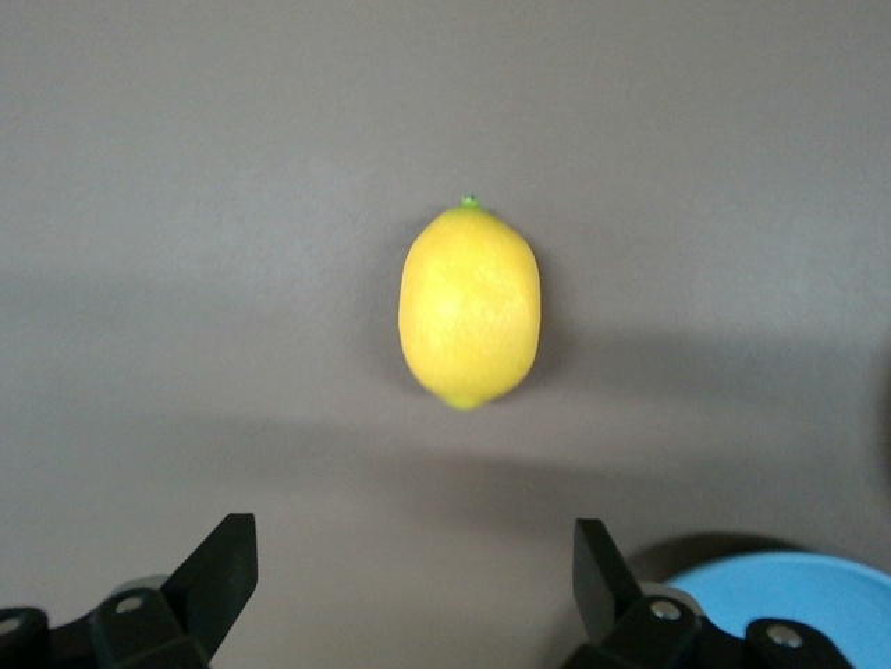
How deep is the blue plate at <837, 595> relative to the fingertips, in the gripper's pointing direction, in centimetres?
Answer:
Approx. 9.0 centimetres.
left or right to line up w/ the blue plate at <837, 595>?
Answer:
Right.
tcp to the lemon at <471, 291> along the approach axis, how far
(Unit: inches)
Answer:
Approx. 2.4 inches.
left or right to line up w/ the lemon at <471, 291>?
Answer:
Right.
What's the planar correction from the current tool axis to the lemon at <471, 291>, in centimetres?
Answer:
Right: 1.9 centimetres / up: 7.7 centimetres.
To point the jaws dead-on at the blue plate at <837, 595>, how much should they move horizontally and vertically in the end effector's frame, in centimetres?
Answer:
Right: 19.8 centimetres / down: 7.0 centimetres.
